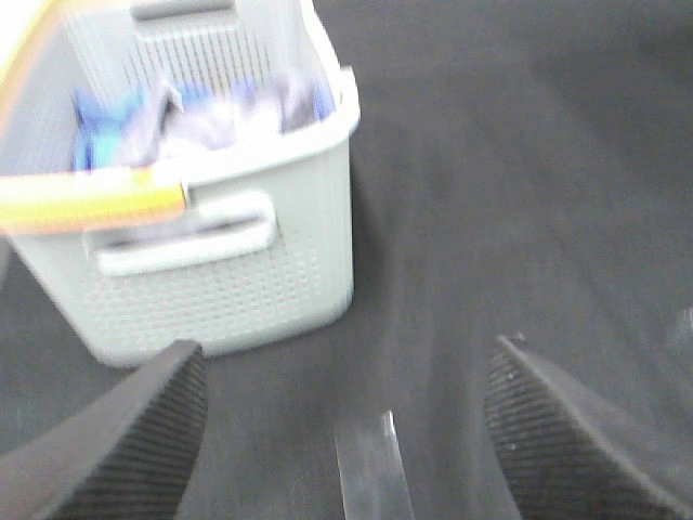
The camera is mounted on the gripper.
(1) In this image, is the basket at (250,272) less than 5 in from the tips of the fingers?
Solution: no
